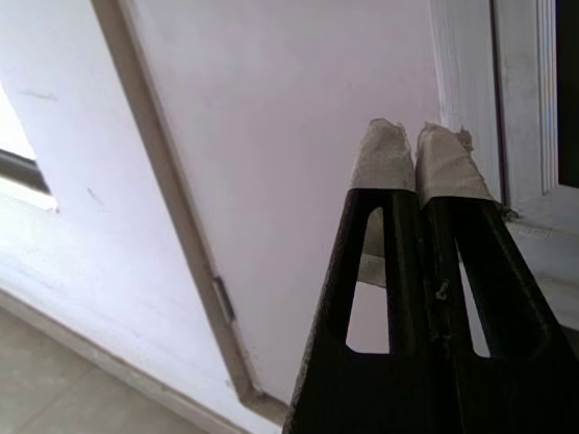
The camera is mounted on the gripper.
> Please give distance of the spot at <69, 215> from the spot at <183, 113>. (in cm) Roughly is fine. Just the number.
50
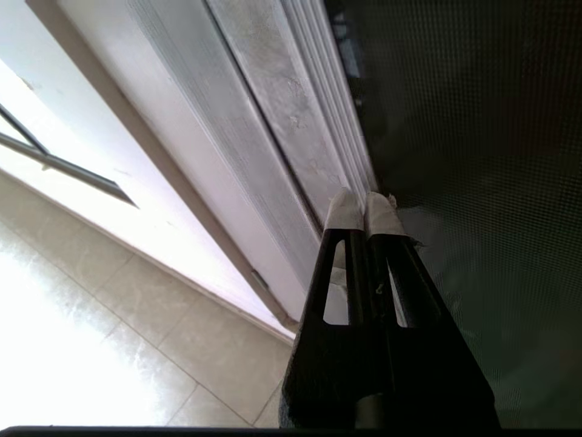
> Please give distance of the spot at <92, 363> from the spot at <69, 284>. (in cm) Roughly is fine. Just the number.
57
